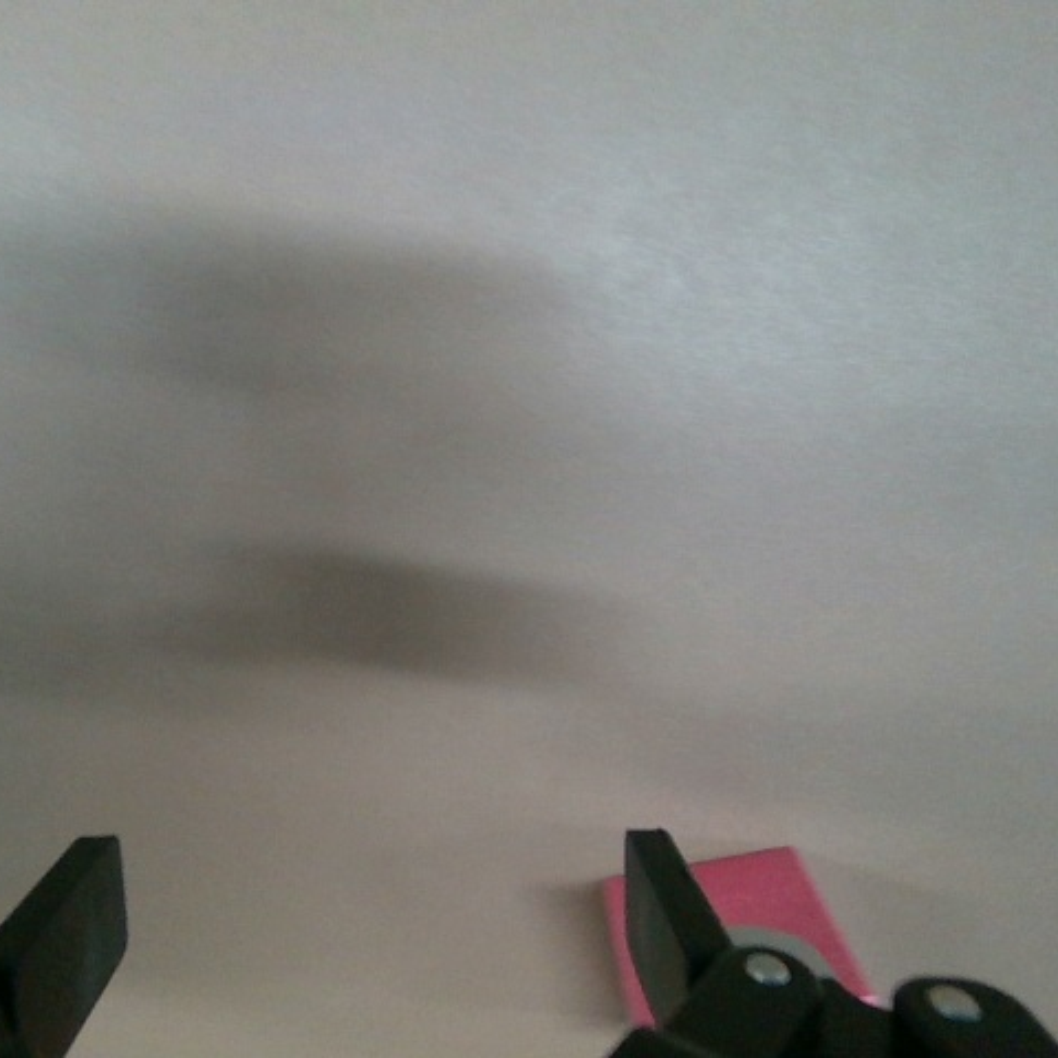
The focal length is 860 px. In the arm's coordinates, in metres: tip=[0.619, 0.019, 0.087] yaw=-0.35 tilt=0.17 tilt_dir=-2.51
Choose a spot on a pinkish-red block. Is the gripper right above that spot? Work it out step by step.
Pinkish-red block: at (763, 891)
Spot straight below the gripper: (422, 656)
Gap right in the image ≈ 0.101 m
Gap up in the image ≈ -0.067 m
Image right, in the arm's axes = (cos(yaw), sin(yaw)) = (cos(-0.35), sin(-0.35)) = (0.939, -0.343)
Image up, in the arm's axes = (-sin(yaw), cos(yaw)) = (0.343, 0.939)
Move = gap right * image right + gap up * image up = 0.101 * (0.939, -0.343) + (-0.067) * (0.343, 0.939) = (0.072, -0.098) m
Target = tip + move = (0.619, 0.019) + (0.072, -0.098) = (0.691, -0.079) m
Distance to move = sqrt(0.072^2 + (-0.098)^2) = 0.122 m
Lined up (within 0.02 m)? 0.122 >= 0.02, so no
